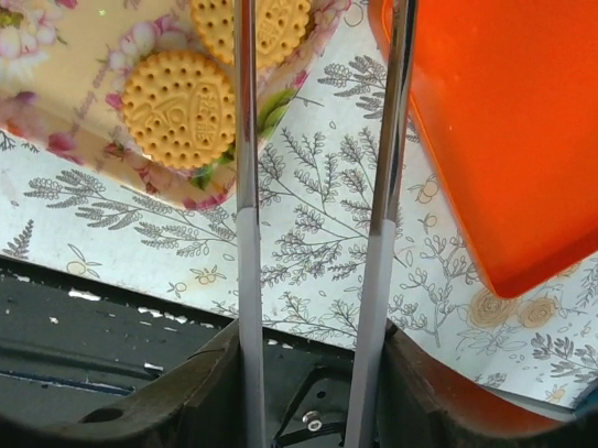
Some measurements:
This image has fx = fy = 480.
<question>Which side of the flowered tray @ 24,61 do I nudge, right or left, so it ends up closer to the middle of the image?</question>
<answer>Left.</answer>
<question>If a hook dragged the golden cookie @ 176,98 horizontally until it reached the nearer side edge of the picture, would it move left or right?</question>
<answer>Left.</answer>
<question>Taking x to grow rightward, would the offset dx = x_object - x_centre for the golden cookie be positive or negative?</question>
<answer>Negative.</answer>
